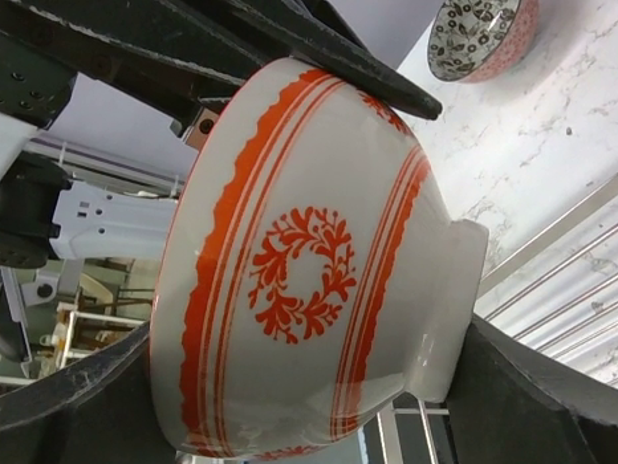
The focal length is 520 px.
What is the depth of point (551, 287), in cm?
39.5
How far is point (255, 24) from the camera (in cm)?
13.3
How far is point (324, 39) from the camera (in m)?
0.131
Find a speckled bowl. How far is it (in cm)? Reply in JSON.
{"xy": [486, 25], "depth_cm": 50.9}
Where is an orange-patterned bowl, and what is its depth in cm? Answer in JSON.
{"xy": [317, 284], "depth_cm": 10.4}
